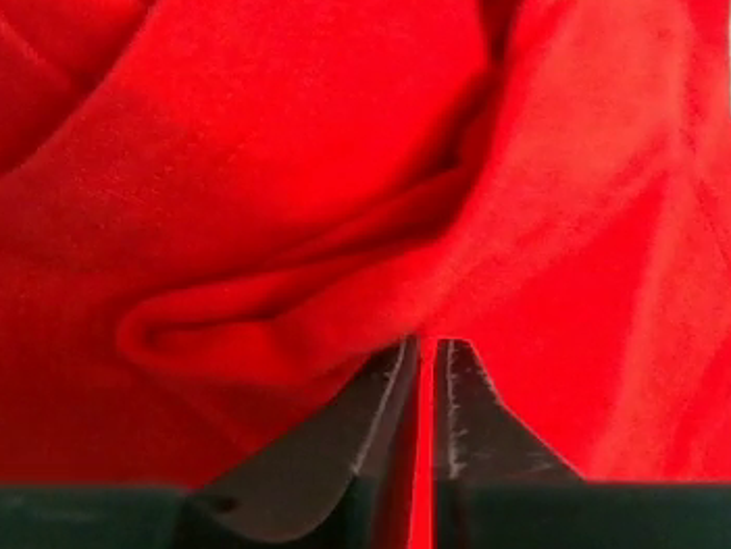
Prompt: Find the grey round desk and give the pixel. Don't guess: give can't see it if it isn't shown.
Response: can't see it

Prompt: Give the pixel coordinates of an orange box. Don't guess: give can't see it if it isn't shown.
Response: can't see it

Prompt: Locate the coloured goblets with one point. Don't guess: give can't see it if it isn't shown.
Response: can't see it

